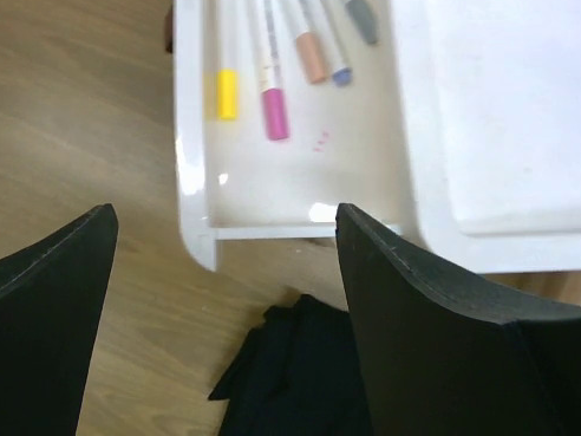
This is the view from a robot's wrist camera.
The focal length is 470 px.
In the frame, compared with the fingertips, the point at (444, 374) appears lower.
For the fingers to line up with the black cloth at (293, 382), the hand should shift 1.8 inches right.
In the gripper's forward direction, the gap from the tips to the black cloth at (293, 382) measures 0.7 inches.
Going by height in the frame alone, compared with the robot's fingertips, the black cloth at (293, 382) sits lower.
